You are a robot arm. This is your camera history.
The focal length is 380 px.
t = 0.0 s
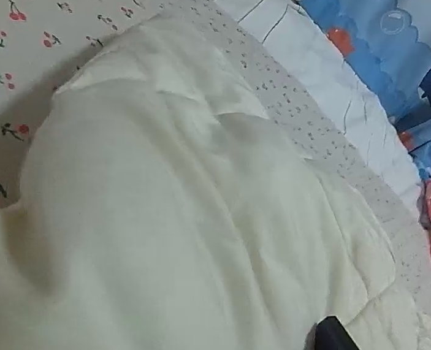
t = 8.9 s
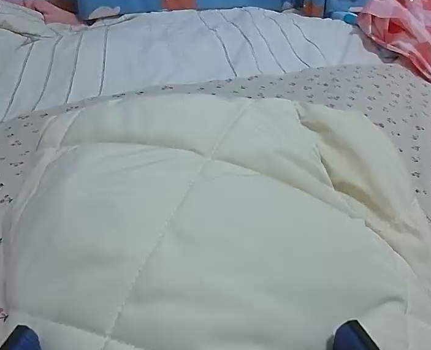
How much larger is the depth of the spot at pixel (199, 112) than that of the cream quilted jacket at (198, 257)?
approx. 6.2 cm

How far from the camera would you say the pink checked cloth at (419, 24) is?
approx. 80.0 cm

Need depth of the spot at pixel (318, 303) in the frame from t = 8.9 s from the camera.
approx. 11.8 cm

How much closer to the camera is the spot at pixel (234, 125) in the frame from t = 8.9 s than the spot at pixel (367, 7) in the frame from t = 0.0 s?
76.8 cm

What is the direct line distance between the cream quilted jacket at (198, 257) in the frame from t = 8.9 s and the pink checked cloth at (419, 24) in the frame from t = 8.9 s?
approx. 95.2 cm

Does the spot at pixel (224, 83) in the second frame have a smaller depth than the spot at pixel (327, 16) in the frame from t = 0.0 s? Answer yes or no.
yes

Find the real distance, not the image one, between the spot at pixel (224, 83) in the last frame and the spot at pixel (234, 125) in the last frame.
approx. 49.5 cm

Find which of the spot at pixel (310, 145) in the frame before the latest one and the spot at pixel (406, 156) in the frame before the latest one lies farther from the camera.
the spot at pixel (406, 156) in the frame before the latest one

